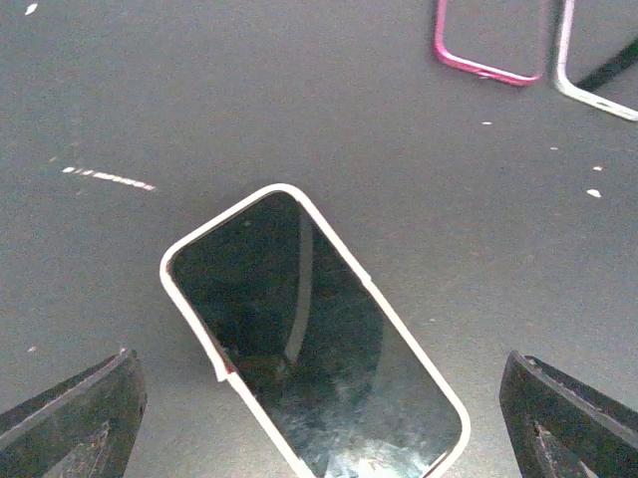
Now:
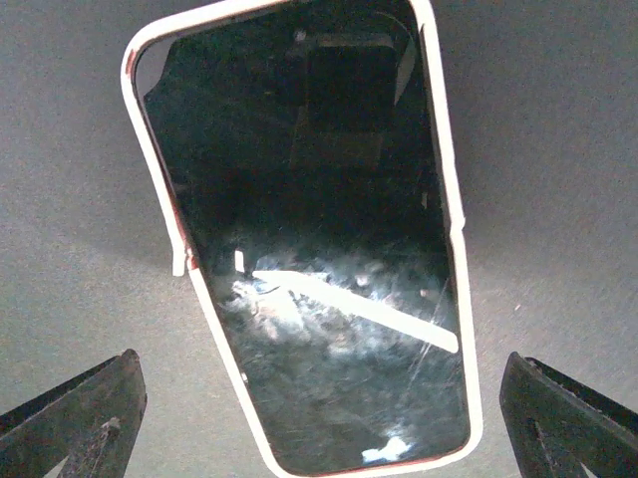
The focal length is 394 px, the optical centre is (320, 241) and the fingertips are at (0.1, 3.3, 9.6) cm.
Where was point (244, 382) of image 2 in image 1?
[293, 452]
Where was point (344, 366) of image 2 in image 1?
[352, 401]
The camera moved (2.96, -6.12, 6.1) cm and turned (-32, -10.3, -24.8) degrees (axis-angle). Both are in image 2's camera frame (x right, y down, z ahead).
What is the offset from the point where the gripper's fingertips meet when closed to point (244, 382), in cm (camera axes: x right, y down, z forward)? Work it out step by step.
In image 1: (293, 452)
Lens distortion: small
With the camera's turn undone = (293, 452) rotated by (32, 10.3, 24.8) degrees = (331, 208)
Shift in y = 208 − 382 = -174 px
Pixels from centre = 208 − 241 = -33 px
Depth = (focal length × move down − pixels from centre × move ahead) ÷ shift = (394 × (-6.12) − (-33) × 6.1) ÷ (-174) = (-2411.28 − (-201.3)) ÷ (-174) = -2209.98 ÷ (-174) = 12.7 cm
Right of the camera = (x − centre x) × depth ÷ focal length = (244 − 320) × 12.7 ÷ 394 = -2.4 cm
Down from the camera = (y − centre y) × depth ÷ focal length = (382 − 241) × 12.7 ÷ 394 = 4.5 cm
From the fingertips = (right, down, depth) − fingertips = (-2.4, 4.5, 12.7) − (0.1, 3.3, 9.6) = (-2.5, 1.2, 3.1) cm
If I closed now, would that point be between the fingertips? no
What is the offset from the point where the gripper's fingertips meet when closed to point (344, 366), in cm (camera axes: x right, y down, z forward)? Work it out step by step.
In image 1: (352, 401)
Lens distortion: small
With the camera's turn undone = (352, 401) rotated by (32, 10.3, 24.8) degrees = (399, 193)
Shift in y = 193 − 366 = -173 px
Pixels from centre = 193 − 241 = -48 px
Depth = (focal length × move down − pixels from centre × move ahead) ÷ shift = (394 × (-6.12) − (-48) × 6.1) ÷ (-173) = (-2411.28 − (-292.8)) ÷ (-173) = -2118.48 ÷ (-173) = 12.2 cm
Right of the camera = (x − centre x) × depth ÷ focal length = (344 − 320) × 12.2 ÷ 394 = 0.7 cm
Down from the camera = (y − centre y) × depth ÷ focal length = (366 − 241) × 12.2 ÷ 394 = 3.9 cm
From the fingertips = (right, down, depth) − fingertips = (0.7, 3.9, 12.2) − (0.1, 3.3, 9.6) = (0.6, 0.6, 2.6) cm
If I closed now, would that point be between the fingertips? no
